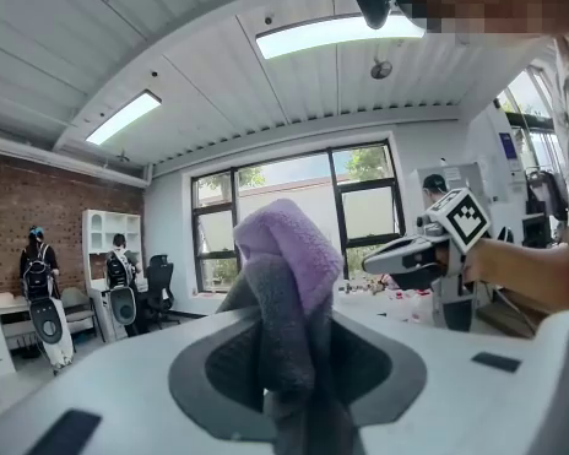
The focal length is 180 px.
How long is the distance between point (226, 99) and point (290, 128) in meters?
1.04

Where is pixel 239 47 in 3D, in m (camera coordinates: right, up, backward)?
(-0.412, 1.568, -1.172)

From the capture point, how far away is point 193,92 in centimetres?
162.7

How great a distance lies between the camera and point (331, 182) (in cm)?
275.5

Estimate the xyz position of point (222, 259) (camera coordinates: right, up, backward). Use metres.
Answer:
(-1.119, -0.586, -3.261)

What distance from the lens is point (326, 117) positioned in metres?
2.40

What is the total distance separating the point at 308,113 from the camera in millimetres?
2309

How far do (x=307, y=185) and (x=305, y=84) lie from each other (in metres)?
1.50

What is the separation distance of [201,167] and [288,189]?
1.62 metres

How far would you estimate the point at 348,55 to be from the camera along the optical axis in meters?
1.31

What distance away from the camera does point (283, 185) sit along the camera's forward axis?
2983 mm

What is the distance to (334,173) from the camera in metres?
2.73

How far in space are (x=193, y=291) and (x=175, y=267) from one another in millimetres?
530

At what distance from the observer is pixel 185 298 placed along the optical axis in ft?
10.02

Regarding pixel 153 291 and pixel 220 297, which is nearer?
pixel 153 291

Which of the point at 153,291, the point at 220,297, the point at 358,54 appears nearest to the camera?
the point at 358,54

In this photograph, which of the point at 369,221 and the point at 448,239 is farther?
the point at 369,221

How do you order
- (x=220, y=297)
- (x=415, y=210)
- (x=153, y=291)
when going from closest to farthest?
(x=415, y=210)
(x=153, y=291)
(x=220, y=297)

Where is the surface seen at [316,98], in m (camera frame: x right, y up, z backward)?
(0.404, 1.625, -1.991)

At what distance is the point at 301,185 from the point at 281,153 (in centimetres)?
61.9

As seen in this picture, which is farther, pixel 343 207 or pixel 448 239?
pixel 343 207

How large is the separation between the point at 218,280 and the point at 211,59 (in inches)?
129.08

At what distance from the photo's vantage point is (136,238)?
298.2 cm
